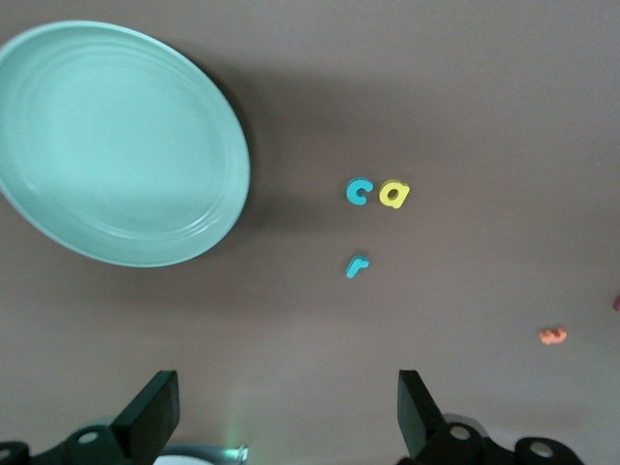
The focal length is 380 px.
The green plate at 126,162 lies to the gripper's left.
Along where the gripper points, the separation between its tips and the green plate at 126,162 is 160 millimetres.
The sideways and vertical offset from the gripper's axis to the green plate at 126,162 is 147 millimetres left and 111 millimetres up.
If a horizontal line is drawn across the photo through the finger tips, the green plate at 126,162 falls above it.
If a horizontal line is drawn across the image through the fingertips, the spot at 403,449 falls below it.
